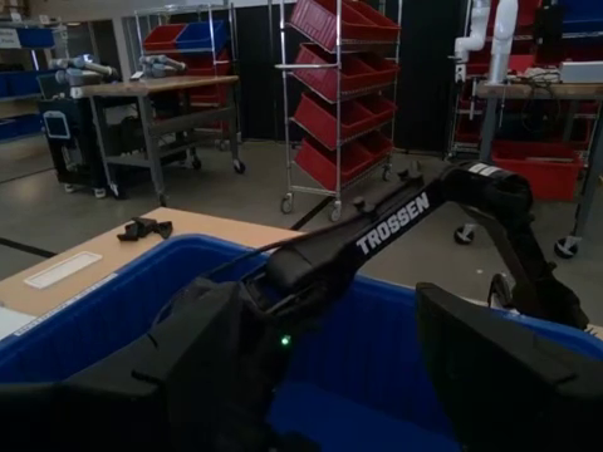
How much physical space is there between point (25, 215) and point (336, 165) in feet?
8.54

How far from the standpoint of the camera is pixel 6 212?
3.41 meters

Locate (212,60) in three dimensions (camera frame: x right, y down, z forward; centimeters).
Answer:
(-102.5, -190.8, 467.9)

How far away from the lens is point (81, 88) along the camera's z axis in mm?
3321

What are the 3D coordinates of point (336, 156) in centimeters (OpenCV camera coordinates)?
(26.5, -53.8, 315.1)

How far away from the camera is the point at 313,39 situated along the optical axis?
297.8 cm

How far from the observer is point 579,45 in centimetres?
327.7

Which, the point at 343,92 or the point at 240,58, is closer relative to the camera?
the point at 343,92

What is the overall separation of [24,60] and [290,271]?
20.603 ft

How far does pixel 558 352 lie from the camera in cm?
6.9

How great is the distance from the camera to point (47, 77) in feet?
11.42

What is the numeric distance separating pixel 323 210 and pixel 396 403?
2.70 meters

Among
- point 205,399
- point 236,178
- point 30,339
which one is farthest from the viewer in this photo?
point 236,178

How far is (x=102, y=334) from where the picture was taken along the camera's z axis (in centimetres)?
47.8

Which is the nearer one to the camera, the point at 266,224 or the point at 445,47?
the point at 266,224

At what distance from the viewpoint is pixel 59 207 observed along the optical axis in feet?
11.47

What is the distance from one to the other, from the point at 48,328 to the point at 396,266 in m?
2.17

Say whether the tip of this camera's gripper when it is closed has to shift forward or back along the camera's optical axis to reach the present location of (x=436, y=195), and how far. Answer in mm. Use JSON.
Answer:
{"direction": "forward", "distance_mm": 337}

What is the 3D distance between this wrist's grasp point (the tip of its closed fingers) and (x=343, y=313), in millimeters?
437

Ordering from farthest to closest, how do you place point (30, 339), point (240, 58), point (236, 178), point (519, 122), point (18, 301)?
point (240, 58)
point (236, 178)
point (519, 122)
point (18, 301)
point (30, 339)

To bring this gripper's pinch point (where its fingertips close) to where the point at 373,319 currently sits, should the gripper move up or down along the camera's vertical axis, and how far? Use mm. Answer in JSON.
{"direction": "down", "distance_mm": 98}

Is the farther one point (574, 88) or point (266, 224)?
point (266, 224)

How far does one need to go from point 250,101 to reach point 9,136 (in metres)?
3.08

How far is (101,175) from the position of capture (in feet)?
11.97

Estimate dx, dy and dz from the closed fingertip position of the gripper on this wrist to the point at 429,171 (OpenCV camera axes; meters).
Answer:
(0.137, -0.082, 0.357)

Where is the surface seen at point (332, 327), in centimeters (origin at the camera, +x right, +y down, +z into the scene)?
(4.1, 13.6, 54.7)

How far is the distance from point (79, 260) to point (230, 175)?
3.05m
